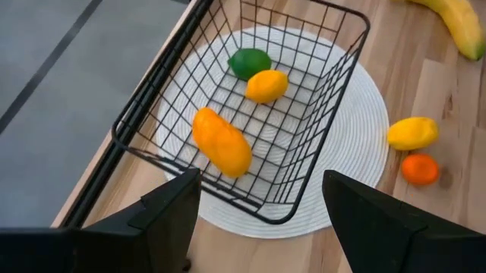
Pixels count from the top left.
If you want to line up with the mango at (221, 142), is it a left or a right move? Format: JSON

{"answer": "left"}

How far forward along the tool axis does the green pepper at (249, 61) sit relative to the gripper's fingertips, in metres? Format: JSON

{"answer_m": 0.316}

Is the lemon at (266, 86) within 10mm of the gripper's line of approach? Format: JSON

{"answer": false}

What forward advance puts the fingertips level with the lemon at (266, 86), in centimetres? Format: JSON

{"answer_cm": 27.5}

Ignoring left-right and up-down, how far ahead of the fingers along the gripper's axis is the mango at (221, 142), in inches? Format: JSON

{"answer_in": 8.6}

